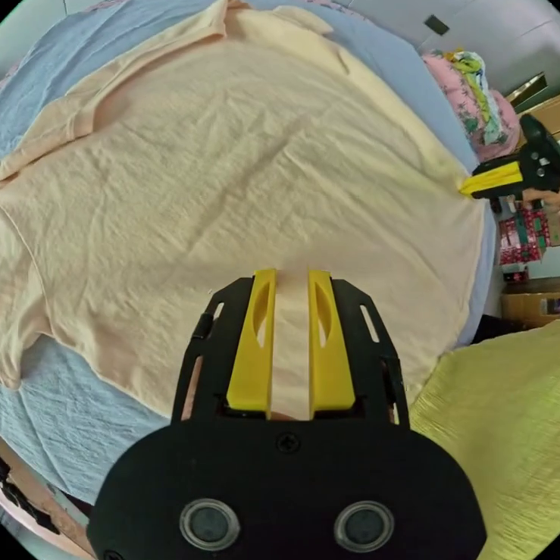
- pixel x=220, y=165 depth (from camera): 7.4in
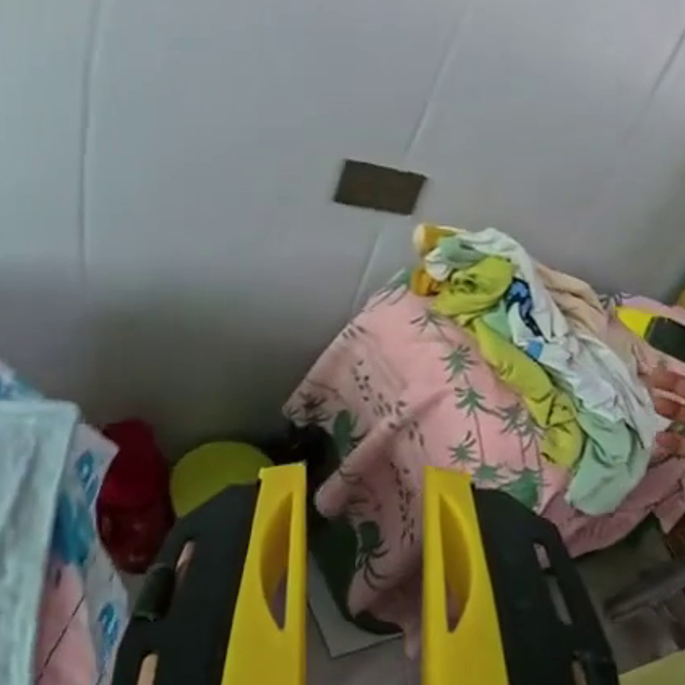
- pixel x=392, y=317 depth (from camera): 43.0in
